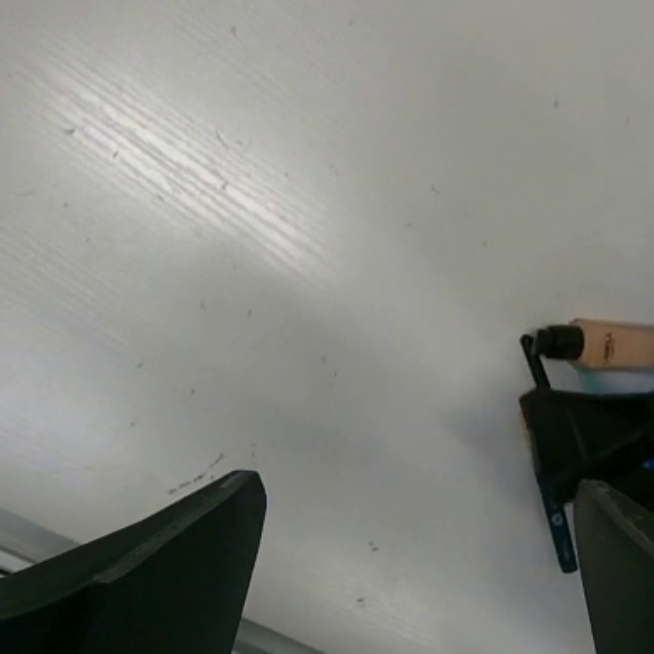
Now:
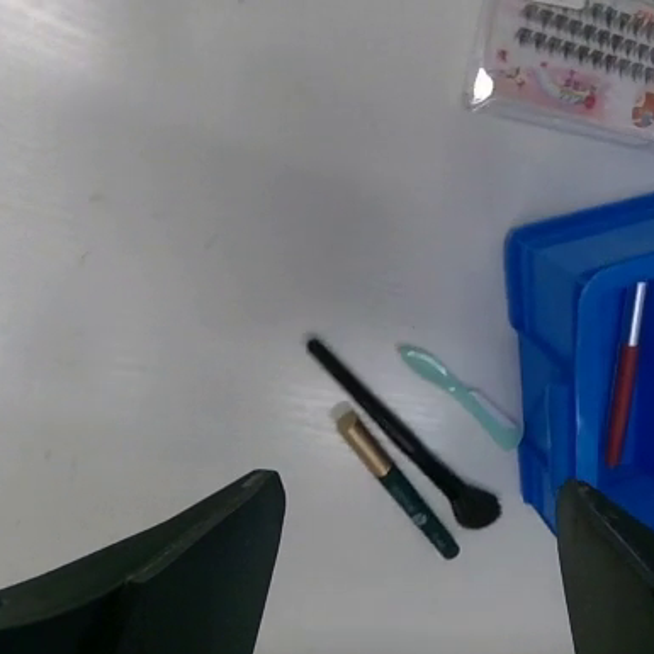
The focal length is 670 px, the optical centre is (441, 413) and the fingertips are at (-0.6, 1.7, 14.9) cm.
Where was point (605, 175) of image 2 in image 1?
out of view
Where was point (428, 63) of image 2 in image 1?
[646, 173]
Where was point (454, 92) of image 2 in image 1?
out of view
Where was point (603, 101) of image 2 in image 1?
out of view
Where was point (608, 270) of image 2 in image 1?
out of view
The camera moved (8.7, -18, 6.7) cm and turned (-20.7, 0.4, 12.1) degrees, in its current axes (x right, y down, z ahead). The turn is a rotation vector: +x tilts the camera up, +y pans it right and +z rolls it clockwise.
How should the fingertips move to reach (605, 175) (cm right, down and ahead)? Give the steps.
In image 1: out of view, so can't triangulate
Depth ≈ 34.9 cm
Right of the camera = (x - centre x) * depth / focal length = (605 - 441) * 34.9 / 670 = 8.5 cm
Down from the camera = (y - centre y) * depth / focal length = (175 - 413) * 34.9 / 670 = -12.4 cm
Offset = (right, down, depth) - fingertips = (8.5, -12.4, 34.9) - (-0.6, 1.7, 14.9) = (9.1, -14.1, 20.0) cm
If I closed now, would that point be between the fingertips? no
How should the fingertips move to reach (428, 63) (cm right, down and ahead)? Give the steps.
In image 1: (646, 173)
Lens distortion: small
With the camera's turn undone = (646, 173) rotated by (20.7, -0.4, -12.1) degrees = (593, -207)
Parallax in y = -207 - 63 = -270 px
Pixels from centre = -207 - 413 = -620 px
Depth = (focal length * move down - pixels from centre * move ahead) / parallax = (670 * (-18) - (-620) * 6.7) / (-270) = (-12060 - (-4154)) / (-270) = -7906 / (-270) = 29.3 cm
Right of the camera = (x - centre x) * depth / focal length = (428 - 441) * 29.3 / 670 = -0.6 cm
Down from the camera = (y - centre y) * depth / focal length = (63 - 413) * 29.3 / 670 = -15.3 cm
Offset = (right, down, depth) - fingertips = (-0.6, -15.3, 29.3) - (-0.6, 1.7, 14.9) = (0.0, -17.0, 14.4) cm
If I closed now, would that point be between the fingertips? no
